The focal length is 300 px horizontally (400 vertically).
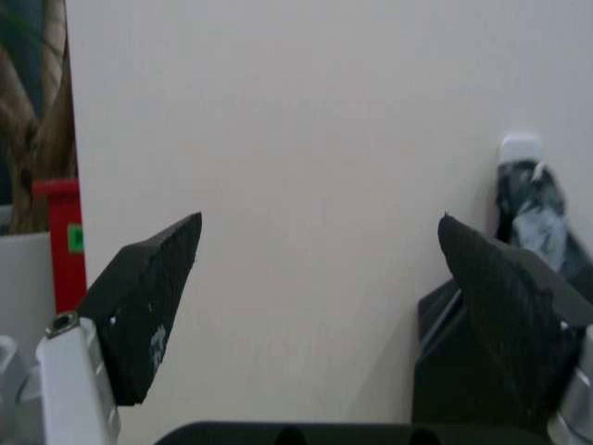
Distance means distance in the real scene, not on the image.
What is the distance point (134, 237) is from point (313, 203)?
9.78 inches

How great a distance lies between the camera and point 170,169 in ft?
1.33

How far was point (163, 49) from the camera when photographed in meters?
0.39

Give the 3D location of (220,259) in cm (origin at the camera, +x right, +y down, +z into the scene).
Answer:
(-10.2, 3.7, 41.7)

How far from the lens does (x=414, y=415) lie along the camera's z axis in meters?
0.40

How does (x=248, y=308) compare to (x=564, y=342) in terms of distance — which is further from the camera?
(x=248, y=308)

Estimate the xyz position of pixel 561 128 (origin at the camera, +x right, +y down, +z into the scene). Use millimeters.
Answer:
(347, -93, 391)

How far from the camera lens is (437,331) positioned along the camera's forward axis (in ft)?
1.27

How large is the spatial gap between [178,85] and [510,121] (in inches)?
17.09

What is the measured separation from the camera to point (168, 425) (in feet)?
1.46

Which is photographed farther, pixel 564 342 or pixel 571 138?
pixel 571 138

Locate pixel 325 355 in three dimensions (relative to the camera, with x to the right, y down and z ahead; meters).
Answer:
(0.044, 0.142, 0.432)

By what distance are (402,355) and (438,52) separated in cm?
31.1

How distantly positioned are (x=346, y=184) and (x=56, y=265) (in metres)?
0.56

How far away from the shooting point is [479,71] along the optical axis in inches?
15.16

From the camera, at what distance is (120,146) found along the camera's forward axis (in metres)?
0.40

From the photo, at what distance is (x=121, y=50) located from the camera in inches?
15.23

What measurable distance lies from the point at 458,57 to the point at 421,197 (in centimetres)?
14.1

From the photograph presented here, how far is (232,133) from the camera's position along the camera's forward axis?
0.40 meters

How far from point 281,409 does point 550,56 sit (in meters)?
0.50
